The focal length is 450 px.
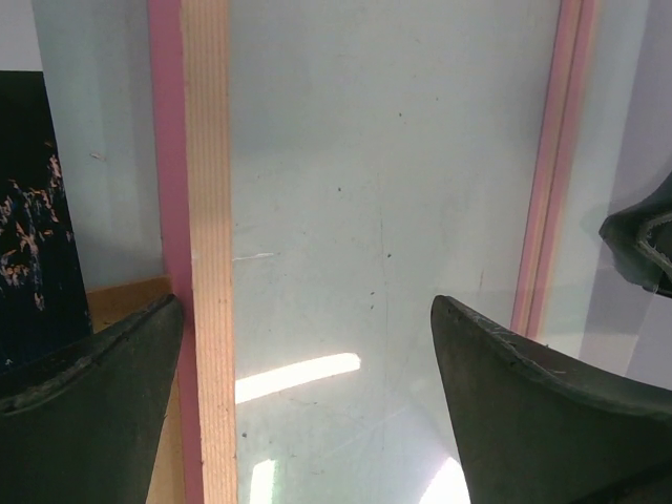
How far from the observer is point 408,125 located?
0.238 m

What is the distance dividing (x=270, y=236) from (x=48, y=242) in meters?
0.093

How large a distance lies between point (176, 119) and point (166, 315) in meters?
0.058

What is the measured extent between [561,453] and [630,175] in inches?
24.25

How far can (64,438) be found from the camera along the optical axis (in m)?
0.075

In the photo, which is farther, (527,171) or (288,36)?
(527,171)

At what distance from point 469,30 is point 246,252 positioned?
7.39 inches

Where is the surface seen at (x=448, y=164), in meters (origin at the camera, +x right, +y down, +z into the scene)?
(0.067, -0.053, 0.275)

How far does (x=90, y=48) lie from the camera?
12.3cm

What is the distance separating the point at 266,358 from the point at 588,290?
0.512m

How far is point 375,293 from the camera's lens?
0.814 feet

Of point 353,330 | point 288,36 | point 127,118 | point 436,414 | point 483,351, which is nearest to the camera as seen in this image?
point 483,351

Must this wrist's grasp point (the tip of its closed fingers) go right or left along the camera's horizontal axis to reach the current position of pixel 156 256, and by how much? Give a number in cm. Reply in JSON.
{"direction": "left", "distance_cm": 5.2}

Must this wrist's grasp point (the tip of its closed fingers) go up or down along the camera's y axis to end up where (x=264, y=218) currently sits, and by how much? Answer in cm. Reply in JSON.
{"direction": "up", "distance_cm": 3.2}

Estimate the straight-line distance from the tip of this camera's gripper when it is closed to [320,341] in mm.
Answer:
79

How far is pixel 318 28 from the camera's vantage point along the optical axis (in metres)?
0.181

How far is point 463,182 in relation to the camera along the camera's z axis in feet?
0.958

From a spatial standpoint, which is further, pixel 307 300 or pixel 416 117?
pixel 416 117

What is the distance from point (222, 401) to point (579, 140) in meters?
0.411

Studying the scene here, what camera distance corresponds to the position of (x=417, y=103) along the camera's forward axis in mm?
239

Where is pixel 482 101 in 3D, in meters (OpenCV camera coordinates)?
(0.091, -0.095, 0.288)

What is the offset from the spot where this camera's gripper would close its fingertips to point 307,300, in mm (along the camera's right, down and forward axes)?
(-4, 4, 60)

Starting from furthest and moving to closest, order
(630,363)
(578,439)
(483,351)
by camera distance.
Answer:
1. (630,363)
2. (483,351)
3. (578,439)

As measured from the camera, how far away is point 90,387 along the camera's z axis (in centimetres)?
8.5

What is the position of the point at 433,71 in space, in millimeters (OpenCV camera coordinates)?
(52, -96, 244)

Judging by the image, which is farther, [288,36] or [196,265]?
[288,36]

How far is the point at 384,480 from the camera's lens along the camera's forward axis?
0.301 metres
